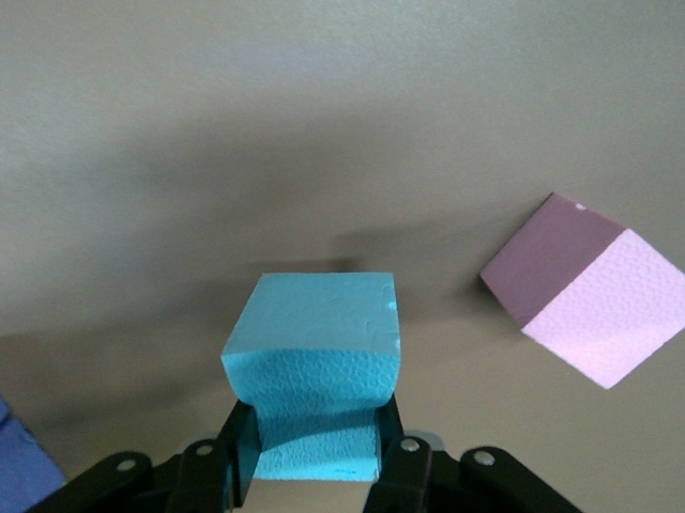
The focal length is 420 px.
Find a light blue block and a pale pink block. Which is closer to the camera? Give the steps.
Light blue block: at (310, 357), depth: about 12.8 cm
Pale pink block: at (622, 309), depth: about 17.5 cm
Compare the depths: 12.8 < 17.5
Closer: light blue block
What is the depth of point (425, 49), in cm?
18.9
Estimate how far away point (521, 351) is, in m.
0.258
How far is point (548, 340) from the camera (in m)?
0.181
